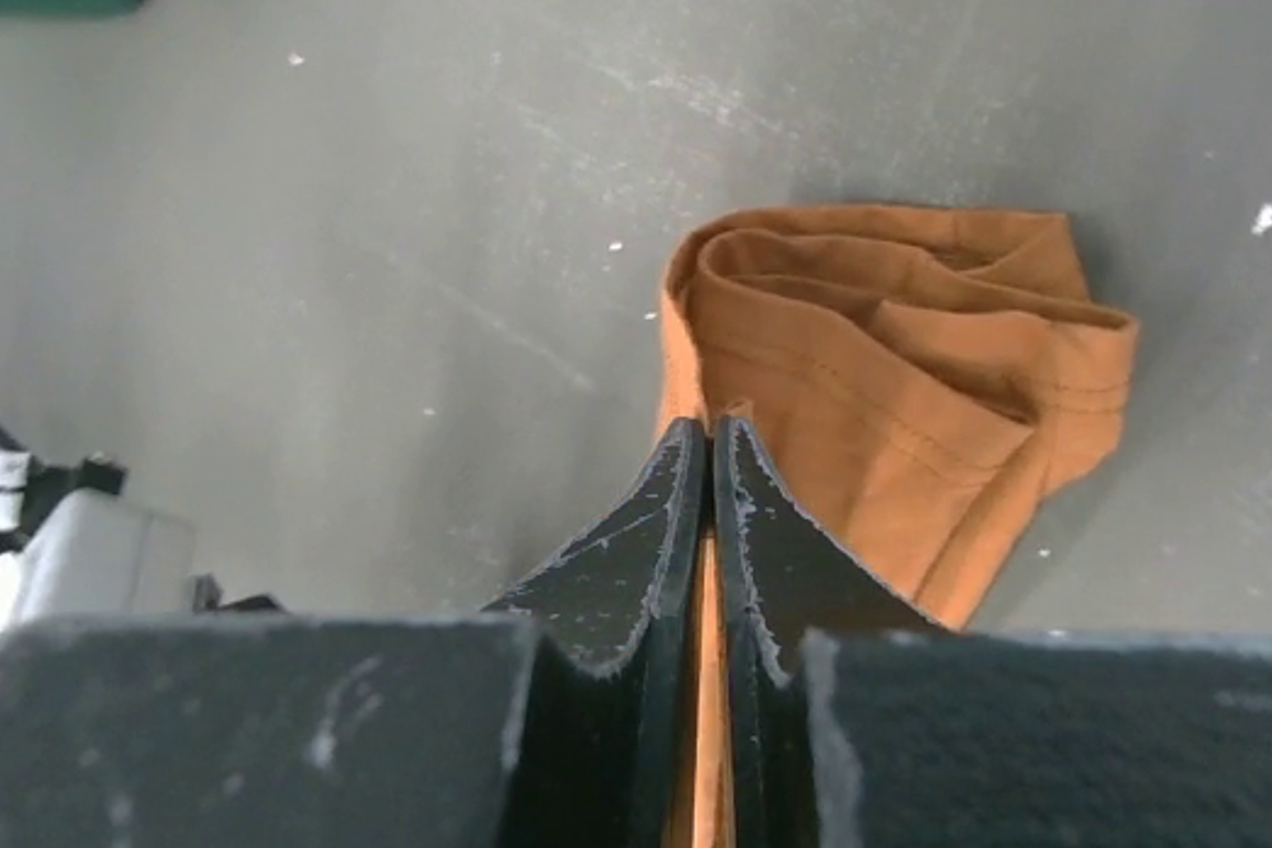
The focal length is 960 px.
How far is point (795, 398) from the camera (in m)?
0.204
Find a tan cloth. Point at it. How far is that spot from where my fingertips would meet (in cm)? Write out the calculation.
Where the fingertips would meet: at (711, 437), depth ≈ 14.9 cm
Tan cloth: at (927, 361), depth ≈ 20.1 cm
Ahead = object depth - fingertip depth = 20.1 - 14.9 = 5.2 cm
Right of the fingertips ≈ 4.4 cm
Down from the fingertips ≈ -0.9 cm
Total distance = √(ahead² + right² + down²) = √(5.2² + 4.4² + (-0.9)²) = 6.9 cm
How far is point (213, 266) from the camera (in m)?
0.337
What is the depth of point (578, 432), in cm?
27.9
